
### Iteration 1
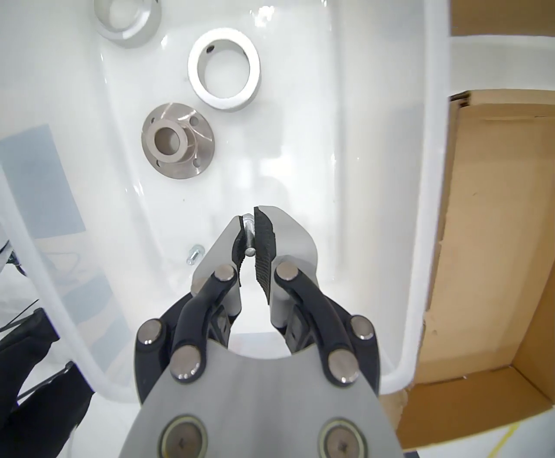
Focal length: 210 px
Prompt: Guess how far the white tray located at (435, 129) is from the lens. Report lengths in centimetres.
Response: 7.5 centimeters.

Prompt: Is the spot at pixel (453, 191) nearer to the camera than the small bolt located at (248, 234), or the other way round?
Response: The small bolt located at (248, 234).

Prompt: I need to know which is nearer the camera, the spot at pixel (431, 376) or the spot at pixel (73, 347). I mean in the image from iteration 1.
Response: The spot at pixel (73, 347).


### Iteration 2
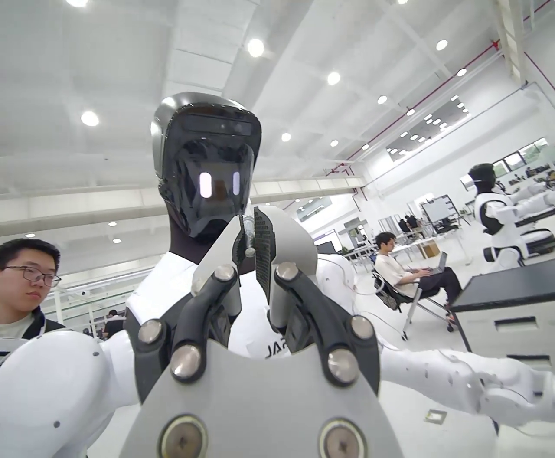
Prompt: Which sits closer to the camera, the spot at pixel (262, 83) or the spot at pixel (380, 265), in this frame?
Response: The spot at pixel (380, 265).

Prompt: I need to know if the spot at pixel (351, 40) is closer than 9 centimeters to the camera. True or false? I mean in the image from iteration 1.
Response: False.

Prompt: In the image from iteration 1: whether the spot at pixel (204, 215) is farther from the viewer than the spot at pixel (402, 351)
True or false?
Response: True.

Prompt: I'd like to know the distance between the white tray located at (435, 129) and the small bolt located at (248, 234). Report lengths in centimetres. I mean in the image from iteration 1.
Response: 10.0 centimeters.

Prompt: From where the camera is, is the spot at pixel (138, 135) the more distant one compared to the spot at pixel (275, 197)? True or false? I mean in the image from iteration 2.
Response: False.

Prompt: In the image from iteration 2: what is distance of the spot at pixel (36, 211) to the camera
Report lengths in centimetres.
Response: 387.9 centimeters.

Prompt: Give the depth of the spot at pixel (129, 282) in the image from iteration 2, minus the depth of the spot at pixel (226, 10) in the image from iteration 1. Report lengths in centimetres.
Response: 574.1 centimeters.

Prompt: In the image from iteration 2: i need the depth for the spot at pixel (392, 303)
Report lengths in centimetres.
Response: 258.1 centimeters.

